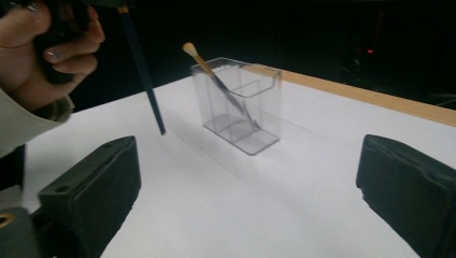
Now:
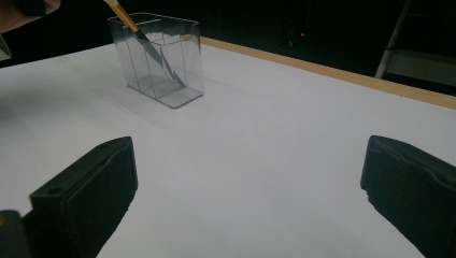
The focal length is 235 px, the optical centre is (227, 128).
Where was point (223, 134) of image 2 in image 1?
[306, 191]
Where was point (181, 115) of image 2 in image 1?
[258, 163]
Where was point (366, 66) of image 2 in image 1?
[455, 84]
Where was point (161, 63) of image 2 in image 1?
[242, 113]
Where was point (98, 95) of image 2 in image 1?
[176, 135]
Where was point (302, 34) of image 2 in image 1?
[370, 51]
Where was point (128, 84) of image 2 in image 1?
[203, 123]
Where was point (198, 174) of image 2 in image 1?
[285, 242]
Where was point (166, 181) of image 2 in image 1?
[251, 246]
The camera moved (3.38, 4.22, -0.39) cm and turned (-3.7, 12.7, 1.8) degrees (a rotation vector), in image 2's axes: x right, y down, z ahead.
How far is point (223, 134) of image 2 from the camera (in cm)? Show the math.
Match in image 1: (306, 191)
Lens distortion: small
Corrected for the turn = (306, 191) rotated by (3.7, -12.7, -1.8) degrees = (252, 171)
Parallax in y = 171 − 134 = 37 px
Pixels from centre = 171 − 128 = 43 px
Depth = (focal length × move down − pixels from centre × move ahead) / parallax = (235 × 4.22 − 43 × (-0.39)) / 37 = (991.7 − (-16.77)) / 37 = 1008.47 / 37 = 27.3 cm
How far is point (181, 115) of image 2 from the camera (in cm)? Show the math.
Match in image 1: (258, 163)
Lens distortion: small
Corrected for the turn = (258, 163) rotated by (3.7, -12.7, -1.8) degrees = (206, 147)
Parallax in y = 147 − 115 = 32 px
Pixels from centre = 147 − 128 = 19 px
Depth = (focal length × move down − pixels from centre × move ahead) / parallax = (235 × 4.22 − 19 × (-0.39)) / 32 = (991.7 − (-7.41)) / 32 = 999.11 / 32 = 31.2 cm
